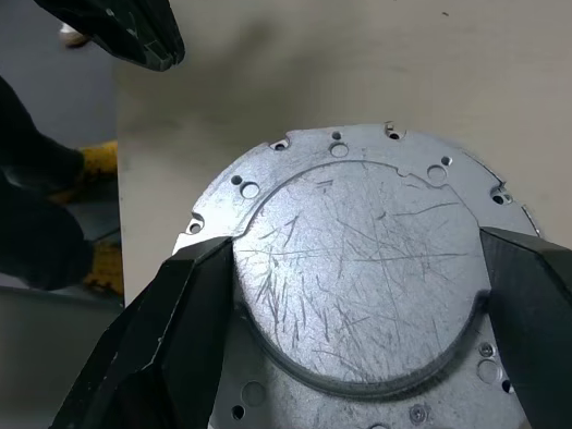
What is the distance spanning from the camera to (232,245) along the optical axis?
3.98 inches

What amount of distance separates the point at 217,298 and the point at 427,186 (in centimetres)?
5.6

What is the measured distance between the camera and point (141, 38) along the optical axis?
0.113m

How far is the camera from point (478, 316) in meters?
0.091

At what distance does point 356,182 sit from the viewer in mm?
104

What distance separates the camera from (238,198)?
0.107 metres

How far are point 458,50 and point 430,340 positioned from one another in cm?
12.2

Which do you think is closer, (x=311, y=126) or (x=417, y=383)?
(x=417, y=383)

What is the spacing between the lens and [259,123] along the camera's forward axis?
164mm

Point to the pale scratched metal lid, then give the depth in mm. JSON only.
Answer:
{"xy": [358, 276], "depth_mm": 94}

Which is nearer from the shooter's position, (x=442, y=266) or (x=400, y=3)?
(x=442, y=266)

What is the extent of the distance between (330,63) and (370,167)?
3.17 inches

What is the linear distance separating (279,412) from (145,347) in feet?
0.118

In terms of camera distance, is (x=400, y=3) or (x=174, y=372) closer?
(x=174, y=372)

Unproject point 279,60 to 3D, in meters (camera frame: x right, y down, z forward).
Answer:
(-0.003, -0.064, 0.175)

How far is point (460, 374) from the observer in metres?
0.086

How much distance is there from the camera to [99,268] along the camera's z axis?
32.22 inches

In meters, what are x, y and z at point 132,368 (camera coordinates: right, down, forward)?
(-0.021, 0.021, 0.061)
